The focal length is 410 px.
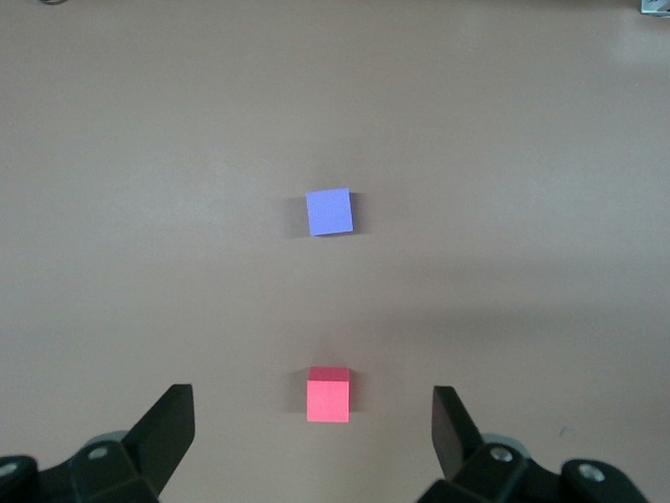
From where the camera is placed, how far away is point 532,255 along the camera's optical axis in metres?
0.630

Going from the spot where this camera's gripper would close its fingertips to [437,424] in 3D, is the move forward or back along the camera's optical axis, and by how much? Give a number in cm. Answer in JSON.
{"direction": "back", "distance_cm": 2.3}

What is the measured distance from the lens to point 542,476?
0.104 m

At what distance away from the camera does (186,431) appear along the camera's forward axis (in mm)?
145

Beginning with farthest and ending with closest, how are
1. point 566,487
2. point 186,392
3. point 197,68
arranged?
point 197,68, point 186,392, point 566,487

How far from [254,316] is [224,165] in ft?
0.787

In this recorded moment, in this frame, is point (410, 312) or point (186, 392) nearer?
point (186, 392)

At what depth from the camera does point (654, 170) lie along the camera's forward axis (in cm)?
62.1

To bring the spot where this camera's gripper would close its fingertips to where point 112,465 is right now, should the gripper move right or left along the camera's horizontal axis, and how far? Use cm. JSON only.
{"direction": "left", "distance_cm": 4.5}

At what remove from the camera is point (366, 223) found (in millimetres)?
628

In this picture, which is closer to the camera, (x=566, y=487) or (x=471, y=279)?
(x=566, y=487)

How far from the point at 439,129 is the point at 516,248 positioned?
8.67 inches

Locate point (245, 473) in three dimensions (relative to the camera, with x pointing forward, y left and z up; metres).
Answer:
(0.654, 0.151, -0.352)

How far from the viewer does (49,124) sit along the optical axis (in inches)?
24.40

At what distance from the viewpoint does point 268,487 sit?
655 millimetres

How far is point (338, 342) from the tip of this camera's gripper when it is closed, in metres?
0.481

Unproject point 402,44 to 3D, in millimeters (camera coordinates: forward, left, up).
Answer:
(610, -97, 320)

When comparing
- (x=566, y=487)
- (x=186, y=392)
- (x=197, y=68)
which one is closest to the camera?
(x=566, y=487)

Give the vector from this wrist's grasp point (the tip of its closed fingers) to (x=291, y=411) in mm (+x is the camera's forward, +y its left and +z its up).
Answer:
(483, 64, -186)

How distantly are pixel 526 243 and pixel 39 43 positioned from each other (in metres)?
0.805

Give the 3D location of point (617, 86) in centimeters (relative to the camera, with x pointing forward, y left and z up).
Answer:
(61.3, -42.5, 25.8)

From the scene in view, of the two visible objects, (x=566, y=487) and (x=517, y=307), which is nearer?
(x=566, y=487)

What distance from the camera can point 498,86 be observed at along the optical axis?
61.4 cm

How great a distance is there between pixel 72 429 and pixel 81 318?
0.183 metres

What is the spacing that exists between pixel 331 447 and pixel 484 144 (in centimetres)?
53.5

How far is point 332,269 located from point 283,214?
0.115 meters

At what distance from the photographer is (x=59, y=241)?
631 millimetres
